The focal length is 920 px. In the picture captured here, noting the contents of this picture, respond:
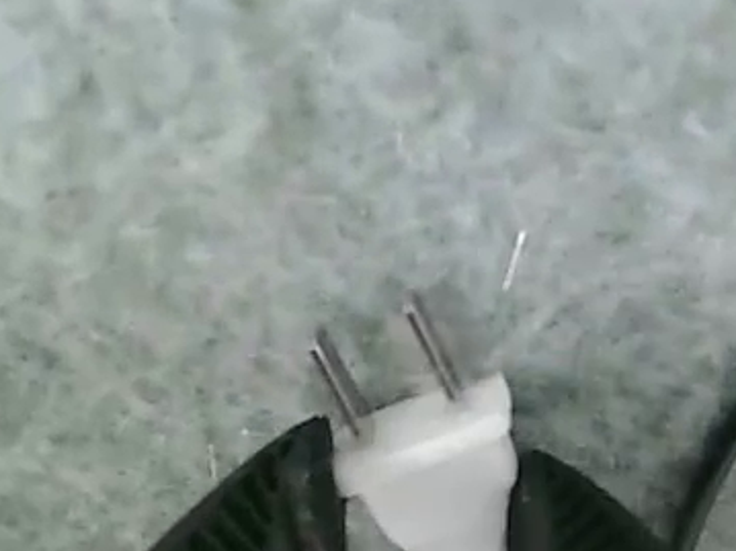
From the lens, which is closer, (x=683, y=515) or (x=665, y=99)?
(x=665, y=99)

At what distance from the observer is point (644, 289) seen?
4.56 inches

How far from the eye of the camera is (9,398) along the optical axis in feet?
0.443

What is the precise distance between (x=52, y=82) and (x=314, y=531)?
62 millimetres

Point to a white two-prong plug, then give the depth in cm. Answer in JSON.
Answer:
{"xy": [423, 447], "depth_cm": 11.7}

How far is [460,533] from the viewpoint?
4.73 inches

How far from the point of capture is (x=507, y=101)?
0.109 meters

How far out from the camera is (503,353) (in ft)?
0.400

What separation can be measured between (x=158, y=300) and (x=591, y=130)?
0.198ft

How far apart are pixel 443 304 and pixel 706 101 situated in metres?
0.041

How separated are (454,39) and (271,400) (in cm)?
5.5

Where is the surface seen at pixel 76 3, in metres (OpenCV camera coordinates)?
(-0.033, -0.031, 0.113)

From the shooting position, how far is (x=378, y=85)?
111 mm

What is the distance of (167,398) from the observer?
13.2cm

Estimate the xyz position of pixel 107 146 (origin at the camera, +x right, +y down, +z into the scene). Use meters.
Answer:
(-0.032, -0.016, 0.119)

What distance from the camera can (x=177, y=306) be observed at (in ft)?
0.413
